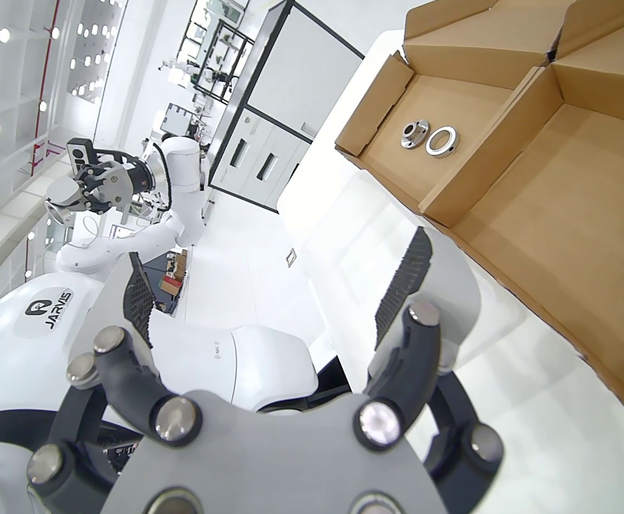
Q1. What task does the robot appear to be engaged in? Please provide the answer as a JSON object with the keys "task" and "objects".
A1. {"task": "picking or sorting metal parts between cardboard compartments", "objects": ["metal parts", "cardboard box"]}

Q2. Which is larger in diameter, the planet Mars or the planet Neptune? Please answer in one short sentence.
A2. Neptune is larger in diameter than Mars.

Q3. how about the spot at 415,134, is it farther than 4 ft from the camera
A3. no

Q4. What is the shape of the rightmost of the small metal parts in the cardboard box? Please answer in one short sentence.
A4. It is shaped like a circular ring with an open centre.

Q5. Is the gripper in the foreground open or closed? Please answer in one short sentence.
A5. The gripper is open.

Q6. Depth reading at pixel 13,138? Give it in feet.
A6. 12.3 ft

